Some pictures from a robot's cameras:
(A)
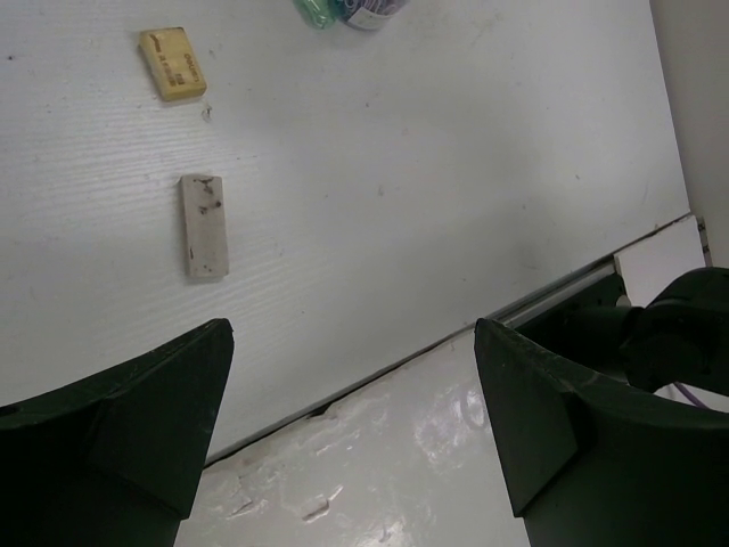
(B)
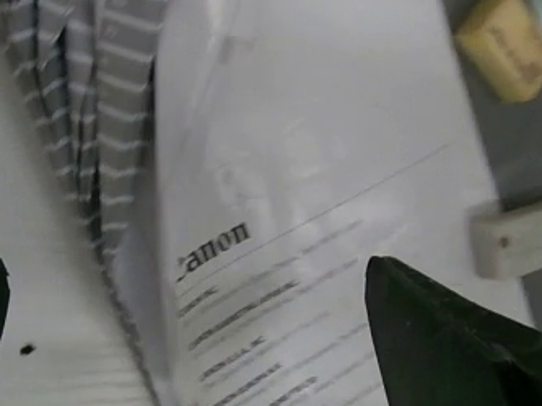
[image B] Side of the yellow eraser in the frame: right.
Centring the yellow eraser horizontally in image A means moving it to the right.
